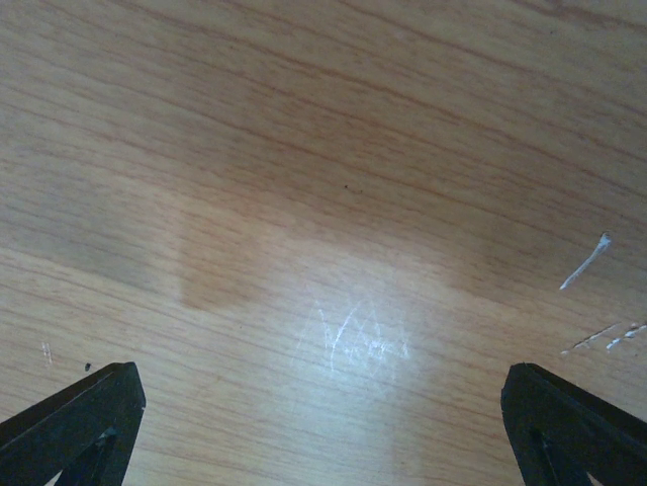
nearest pick (the spot at pixel (165, 116), the spot at pixel (276, 402)):
The spot at pixel (165, 116).
the spot at pixel (520, 141) depth estimate:
4 inches.
the spot at pixel (361, 437)–the spot at pixel (481, 193) distance:
3 inches.
real distance the spot at pixel (185, 413) to the spot at pixel (165, 116):
4 inches.
camera range to the spot at pixel (185, 413):
5 inches.
est. distance the spot at pixel (276, 402) to the spot at pixel (520, 141):
4 inches.
the spot at pixel (481, 193) observed depth:
4 inches.
camera depth of the spot at pixel (277, 359):
5 inches.
